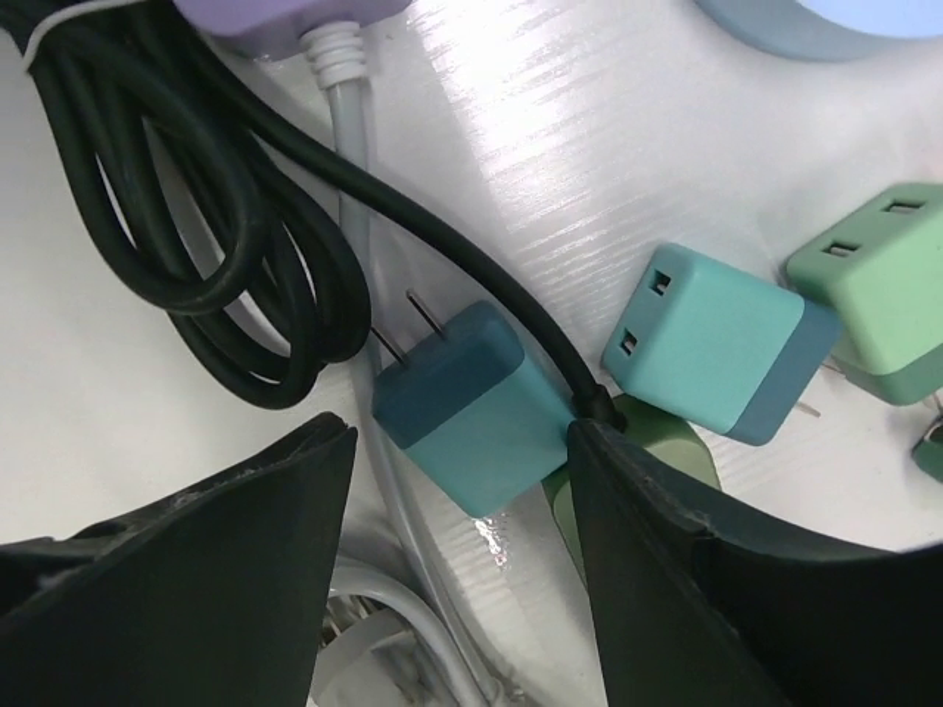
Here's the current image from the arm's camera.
> Relative to the purple power strip, is the gripper positioned on the left or the right in this image?
right
> Which vertical direction in the frame gets the purple power strip over to the teal plug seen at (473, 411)?
down
> Moving right, would the gripper be retreating from the round blue socket hub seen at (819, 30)?
No
> Compared to the teal plug, is the purple power strip more to the left or to the right in this photo?
left
> Does forward motion of 0.05 m put the gripper's fingertips on the far side of the point level with the purple power strip?
Yes
> is the round blue socket hub down or up from the teal plug in the frame
up
> Moving forward 0.03 m, would the gripper's fingertips stop short of the round blue socket hub?
Yes
